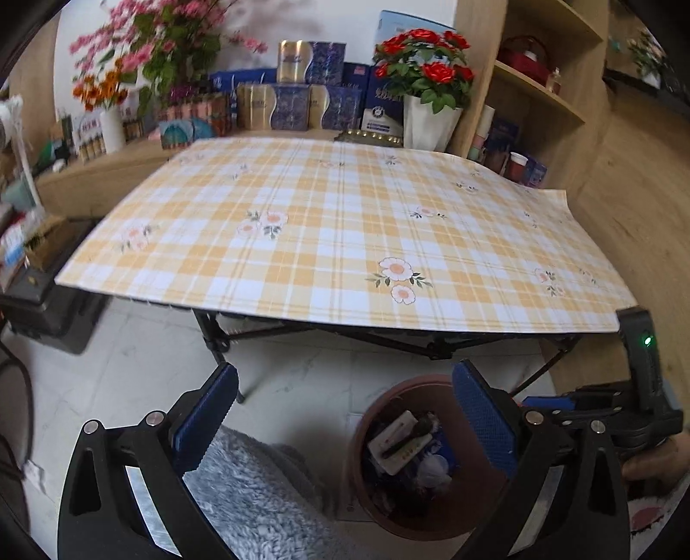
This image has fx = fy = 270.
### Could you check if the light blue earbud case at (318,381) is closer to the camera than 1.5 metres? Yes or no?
not visible

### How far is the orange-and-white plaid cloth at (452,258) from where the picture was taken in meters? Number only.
0.329

